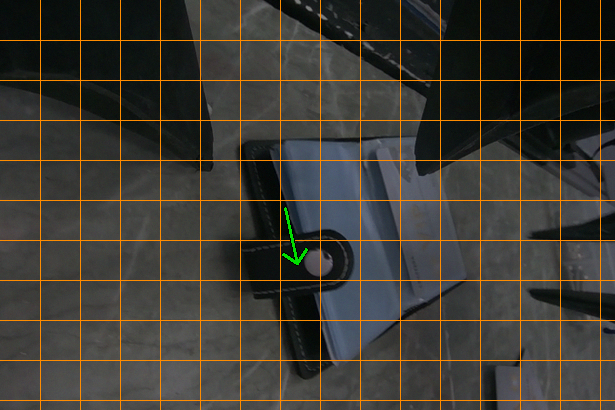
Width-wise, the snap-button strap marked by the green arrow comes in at 2.1 cm.
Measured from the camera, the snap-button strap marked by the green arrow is 13.4 cm away.
